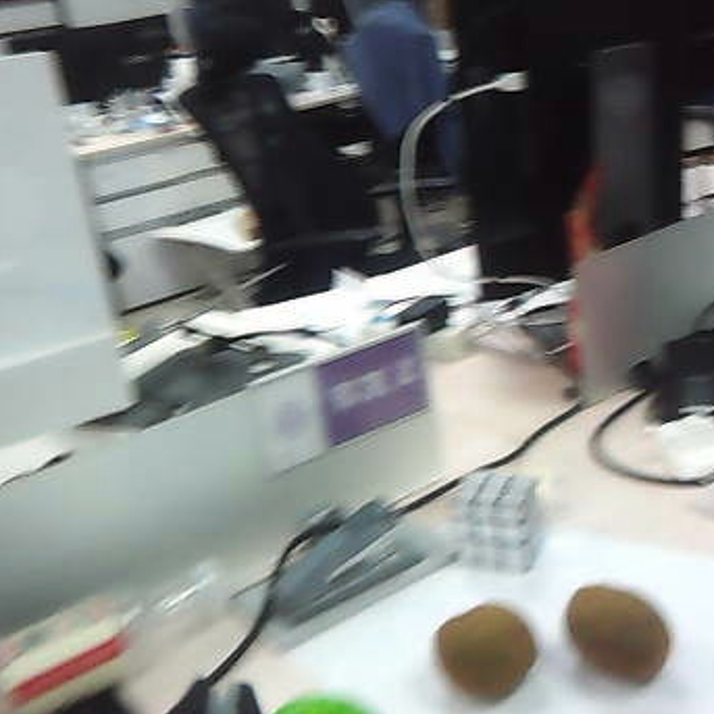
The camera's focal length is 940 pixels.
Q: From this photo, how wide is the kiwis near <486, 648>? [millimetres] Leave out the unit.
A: 62
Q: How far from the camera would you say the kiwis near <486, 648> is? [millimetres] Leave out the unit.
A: 609
